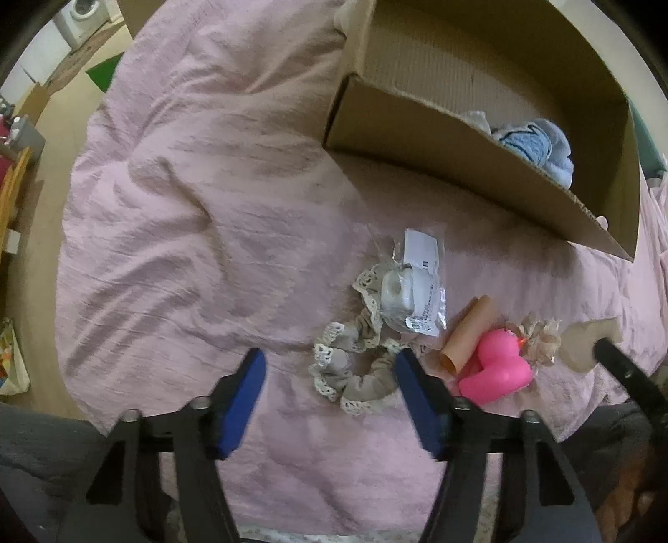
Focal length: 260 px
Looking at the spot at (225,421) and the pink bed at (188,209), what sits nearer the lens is the spot at (225,421).
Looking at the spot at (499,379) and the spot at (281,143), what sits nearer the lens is the spot at (499,379).
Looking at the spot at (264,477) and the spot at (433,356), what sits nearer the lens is the spot at (264,477).
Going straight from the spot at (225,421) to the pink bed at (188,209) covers one hundred thirteen millimetres.
